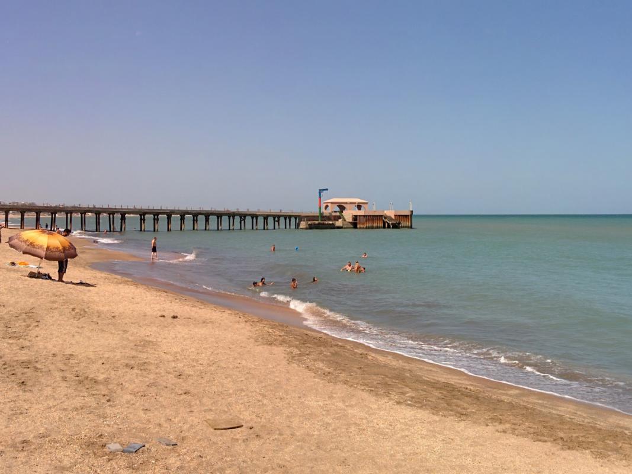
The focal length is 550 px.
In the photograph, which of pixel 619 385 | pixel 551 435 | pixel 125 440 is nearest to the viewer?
pixel 125 440

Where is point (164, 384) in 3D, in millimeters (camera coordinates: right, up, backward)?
(-2265, -2208, -8075)

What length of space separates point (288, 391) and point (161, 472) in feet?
10.7

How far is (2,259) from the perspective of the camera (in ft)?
74.2

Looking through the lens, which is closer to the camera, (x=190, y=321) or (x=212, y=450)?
(x=212, y=450)

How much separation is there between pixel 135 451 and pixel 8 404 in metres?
2.05

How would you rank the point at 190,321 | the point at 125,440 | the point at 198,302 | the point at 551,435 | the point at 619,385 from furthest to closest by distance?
the point at 198,302
the point at 190,321
the point at 619,385
the point at 551,435
the point at 125,440

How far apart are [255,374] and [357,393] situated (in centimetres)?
177

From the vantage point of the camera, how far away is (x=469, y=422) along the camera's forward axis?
7.67 meters

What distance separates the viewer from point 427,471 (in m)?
5.92

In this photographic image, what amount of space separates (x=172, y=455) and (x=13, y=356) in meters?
4.36

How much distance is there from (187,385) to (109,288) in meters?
10.4

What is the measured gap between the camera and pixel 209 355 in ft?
33.2

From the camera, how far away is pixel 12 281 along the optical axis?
14.9 metres

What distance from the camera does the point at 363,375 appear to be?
978 cm

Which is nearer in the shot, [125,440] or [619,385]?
[125,440]

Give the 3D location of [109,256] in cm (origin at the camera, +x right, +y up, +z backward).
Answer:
(-1374, -129, -3594)

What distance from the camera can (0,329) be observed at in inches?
393

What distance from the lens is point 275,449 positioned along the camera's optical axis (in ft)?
20.4

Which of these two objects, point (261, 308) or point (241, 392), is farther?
point (261, 308)

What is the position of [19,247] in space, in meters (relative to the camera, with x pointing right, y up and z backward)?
(-8.88, -0.33, -16.08)

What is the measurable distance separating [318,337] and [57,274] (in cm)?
1166

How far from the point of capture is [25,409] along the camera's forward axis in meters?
6.49
